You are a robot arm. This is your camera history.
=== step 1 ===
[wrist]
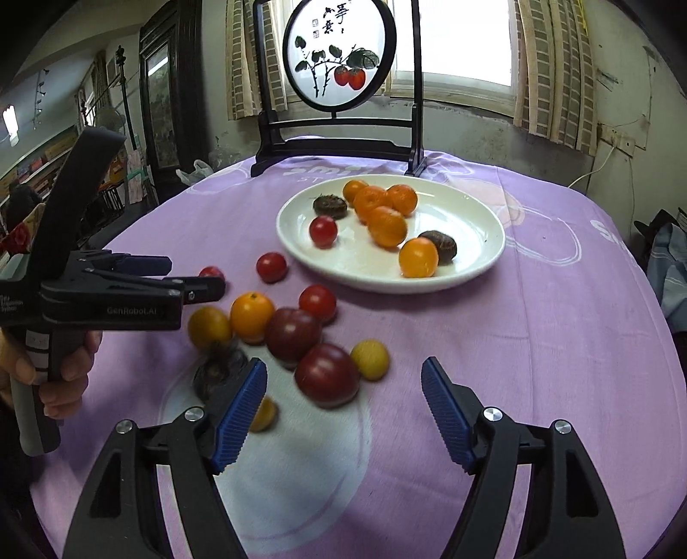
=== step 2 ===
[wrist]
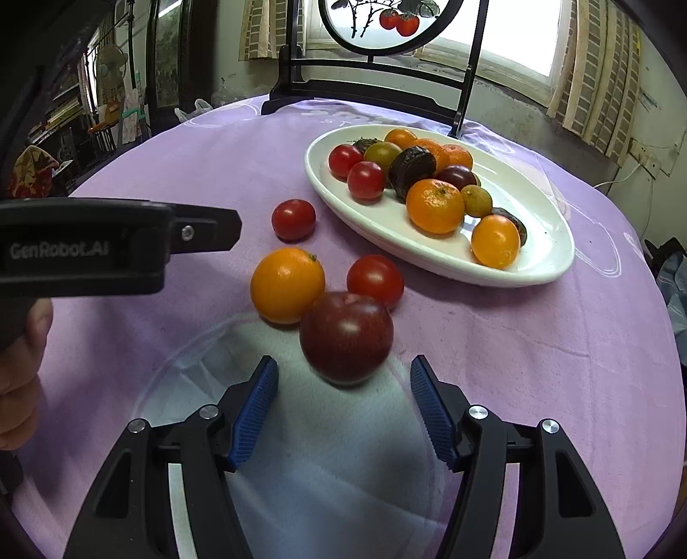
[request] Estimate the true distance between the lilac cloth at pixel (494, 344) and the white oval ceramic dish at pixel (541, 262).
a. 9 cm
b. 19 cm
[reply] a.
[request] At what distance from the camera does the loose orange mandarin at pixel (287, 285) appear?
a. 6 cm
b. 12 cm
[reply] b.
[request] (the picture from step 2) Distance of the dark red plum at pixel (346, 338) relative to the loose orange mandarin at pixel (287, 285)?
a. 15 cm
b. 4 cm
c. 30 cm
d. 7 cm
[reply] b.
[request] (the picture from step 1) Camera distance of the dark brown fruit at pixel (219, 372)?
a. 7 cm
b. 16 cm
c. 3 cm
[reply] b.
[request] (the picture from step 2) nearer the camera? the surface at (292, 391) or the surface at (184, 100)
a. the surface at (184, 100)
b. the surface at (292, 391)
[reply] b.
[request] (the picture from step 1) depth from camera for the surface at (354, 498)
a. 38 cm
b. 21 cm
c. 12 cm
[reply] c.
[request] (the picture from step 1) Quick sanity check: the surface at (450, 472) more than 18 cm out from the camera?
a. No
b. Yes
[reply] a.
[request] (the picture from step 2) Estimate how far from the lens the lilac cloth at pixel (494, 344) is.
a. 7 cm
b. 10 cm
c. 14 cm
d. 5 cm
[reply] c.
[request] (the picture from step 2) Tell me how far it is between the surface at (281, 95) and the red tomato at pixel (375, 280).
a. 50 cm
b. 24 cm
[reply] a.
